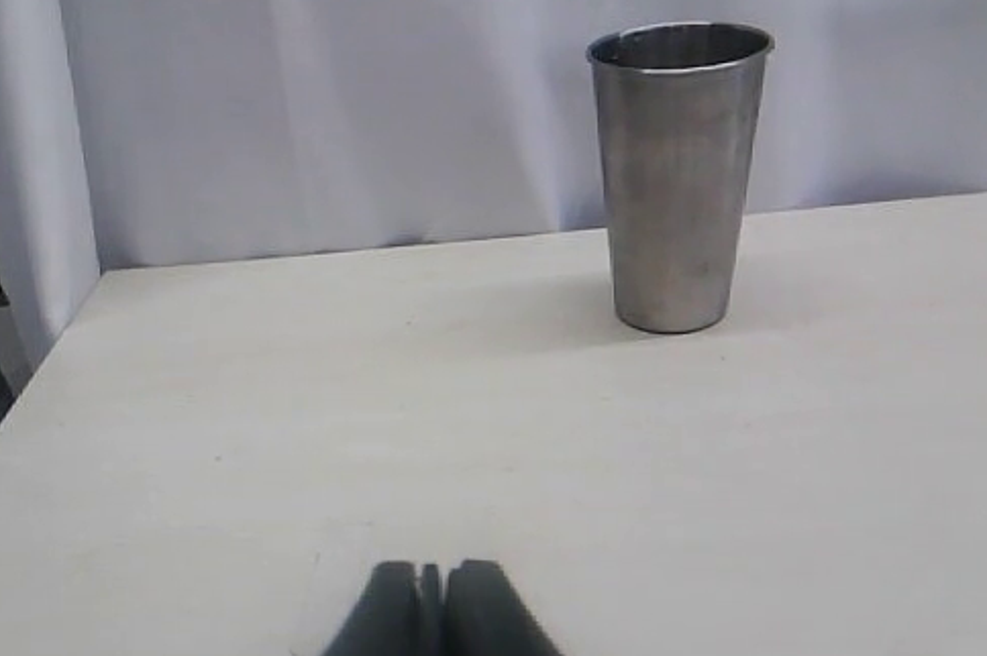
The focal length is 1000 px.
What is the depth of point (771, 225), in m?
0.658
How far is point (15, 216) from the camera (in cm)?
62.3
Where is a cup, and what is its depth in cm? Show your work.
Location: (678, 174)
Endpoints: (680, 23), (680, 333)
Size in the image = 333 − 23 = 310 px
Real size ≈ 16.0 cm
Depth = focal length × real size / size in the image = 1000 × 16.0 / 310 = 51.6 cm
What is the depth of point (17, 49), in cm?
58.1
